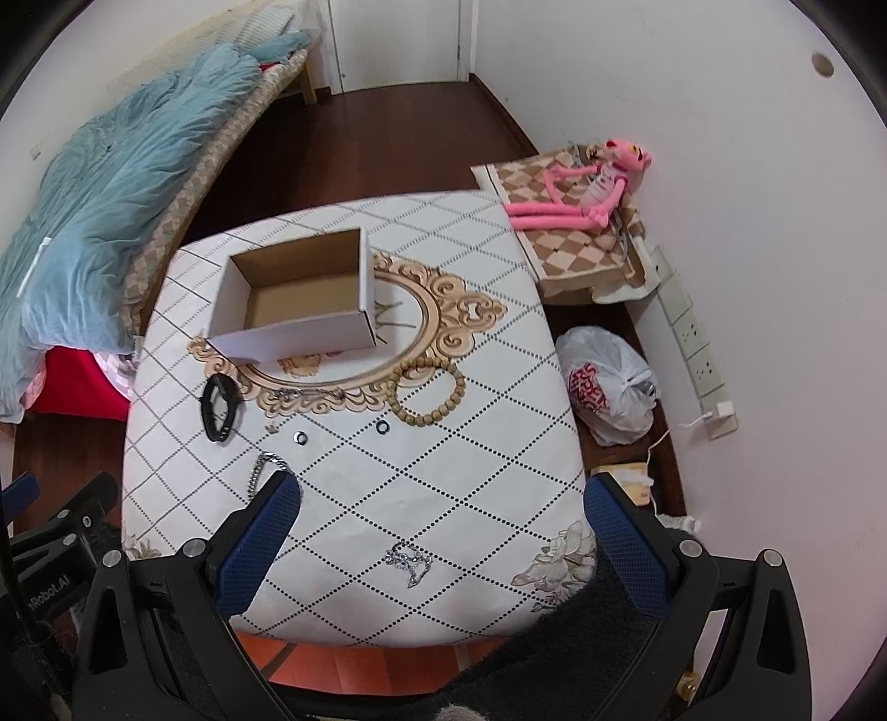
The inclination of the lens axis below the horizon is 64°.
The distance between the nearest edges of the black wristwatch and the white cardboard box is 18 mm.
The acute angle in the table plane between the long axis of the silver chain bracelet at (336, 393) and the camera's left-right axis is 2°.
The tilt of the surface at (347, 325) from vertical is 1°.
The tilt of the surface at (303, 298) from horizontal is 1°.
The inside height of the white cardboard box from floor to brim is 71 mm.
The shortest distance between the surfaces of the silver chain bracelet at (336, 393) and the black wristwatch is 35 mm.
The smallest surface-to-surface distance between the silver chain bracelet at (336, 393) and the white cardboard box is 33 mm.
